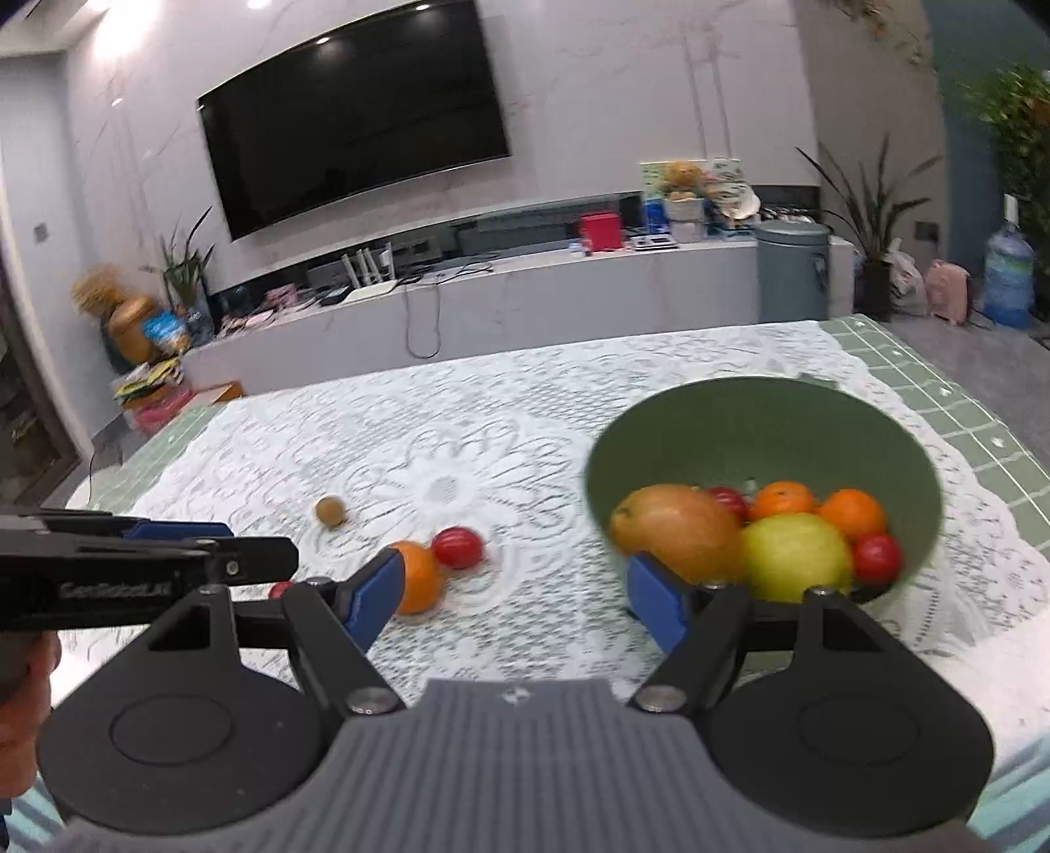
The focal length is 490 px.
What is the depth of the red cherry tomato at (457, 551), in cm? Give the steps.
Real span ≈ 2.8 cm
Endpoints: (457, 527), (457, 569)
Span in pixels = 569 - 527 = 42 px
Distance from the camera = focal length × real span / span in pixels = 490 × 2.8 / 42 = 32.7 cm
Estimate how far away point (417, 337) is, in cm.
173.2
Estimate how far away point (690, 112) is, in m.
1.437
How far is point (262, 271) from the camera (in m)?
1.891
